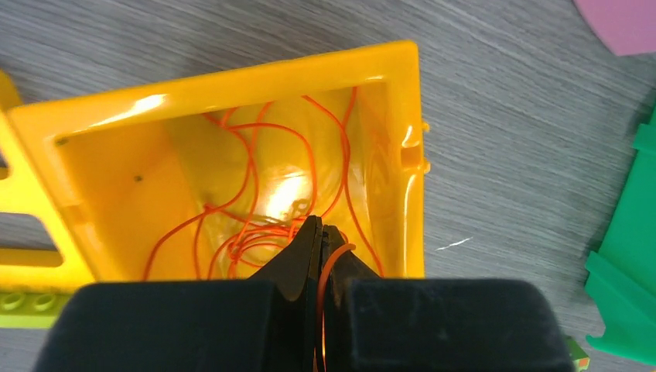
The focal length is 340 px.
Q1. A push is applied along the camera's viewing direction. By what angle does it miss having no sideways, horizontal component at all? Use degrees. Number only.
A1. 25

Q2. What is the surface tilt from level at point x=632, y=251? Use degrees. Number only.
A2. 86

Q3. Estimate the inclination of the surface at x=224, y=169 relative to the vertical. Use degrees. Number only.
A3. 88

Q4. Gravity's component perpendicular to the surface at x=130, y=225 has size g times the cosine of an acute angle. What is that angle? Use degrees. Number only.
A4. 86

